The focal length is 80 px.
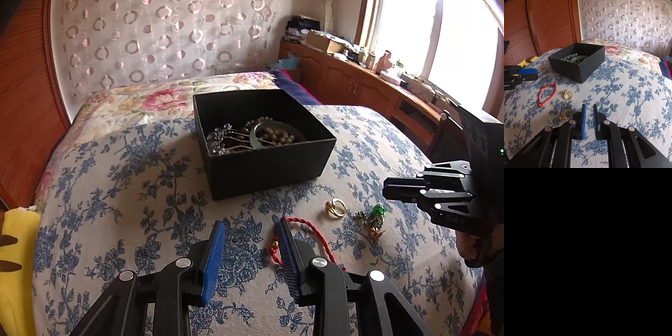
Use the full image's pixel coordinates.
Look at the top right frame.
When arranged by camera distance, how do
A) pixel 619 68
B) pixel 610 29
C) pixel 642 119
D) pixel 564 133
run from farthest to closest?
pixel 610 29 > pixel 619 68 > pixel 642 119 > pixel 564 133

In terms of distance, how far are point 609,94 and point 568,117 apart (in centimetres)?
9.7

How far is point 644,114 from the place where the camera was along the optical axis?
4.83 inches

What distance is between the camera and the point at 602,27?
65.04 inches

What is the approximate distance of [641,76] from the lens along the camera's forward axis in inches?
7.84

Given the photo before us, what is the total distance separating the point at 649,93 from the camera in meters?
0.155

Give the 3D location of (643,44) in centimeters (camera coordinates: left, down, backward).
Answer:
(-132.9, -96.5, -139.8)

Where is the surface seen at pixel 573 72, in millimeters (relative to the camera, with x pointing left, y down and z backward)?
(33, -28, -183)

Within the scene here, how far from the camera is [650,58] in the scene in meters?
0.856

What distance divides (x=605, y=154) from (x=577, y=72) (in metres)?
0.170

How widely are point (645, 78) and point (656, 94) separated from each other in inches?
2.41

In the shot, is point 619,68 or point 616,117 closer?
point 616,117

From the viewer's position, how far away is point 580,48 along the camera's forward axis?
27.7cm

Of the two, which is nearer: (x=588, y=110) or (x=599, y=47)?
(x=588, y=110)

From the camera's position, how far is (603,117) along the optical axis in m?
0.090

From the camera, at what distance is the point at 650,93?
15.4cm

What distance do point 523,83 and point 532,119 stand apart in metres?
0.177
